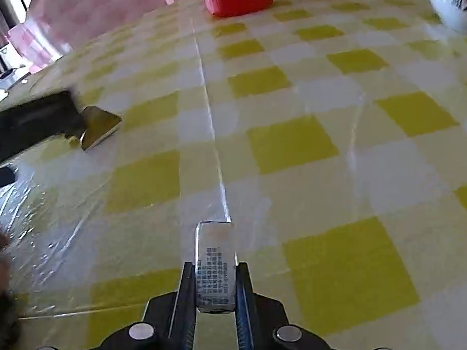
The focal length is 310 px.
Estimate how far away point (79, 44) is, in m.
1.00
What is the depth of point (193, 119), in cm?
27.4
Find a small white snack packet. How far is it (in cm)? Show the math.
Location: (215, 263)
Endpoints: (195, 266), (236, 266)
Span in the image = 236 - 195 = 41 px
True span ≈ 1.5 cm
Depth = focal length × true span / span in the image = 310 × 1.5 / 41 = 11.3 cm
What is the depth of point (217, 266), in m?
0.11
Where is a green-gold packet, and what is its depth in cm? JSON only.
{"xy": [99, 124], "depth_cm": 29.0}
